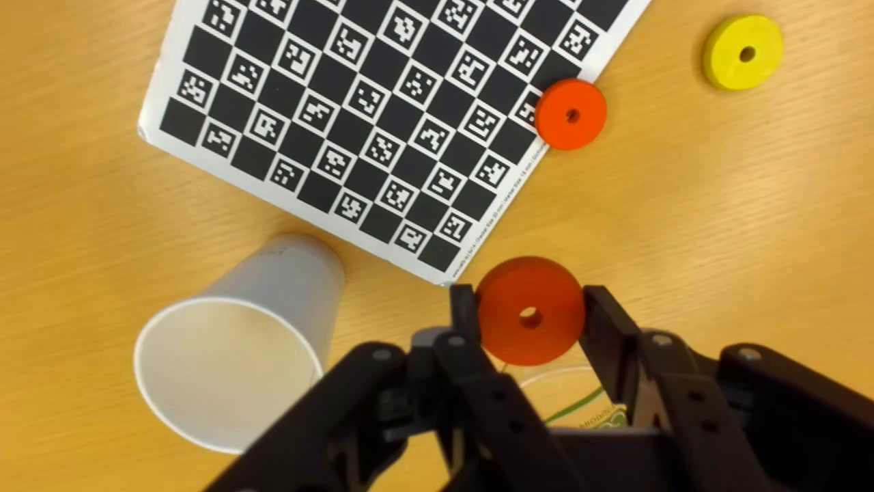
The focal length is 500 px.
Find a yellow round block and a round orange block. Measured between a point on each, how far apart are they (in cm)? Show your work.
Yellow round block: at (745, 43), depth ≈ 24.9 cm
Round orange block: at (571, 104), depth ≈ 25.8 cm
Offset across the image ≈ 8.8 cm
Depth offset = 25.8 − 24.9 = 0.9 cm
Total distance = √(offset across the image² + depth offset²) = √(8.8² + 0.9²) = 8.8 cm
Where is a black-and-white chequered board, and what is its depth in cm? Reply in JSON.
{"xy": [347, 104], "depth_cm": 26.7}
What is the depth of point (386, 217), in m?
0.30
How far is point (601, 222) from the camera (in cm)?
30.3
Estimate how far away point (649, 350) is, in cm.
12.2
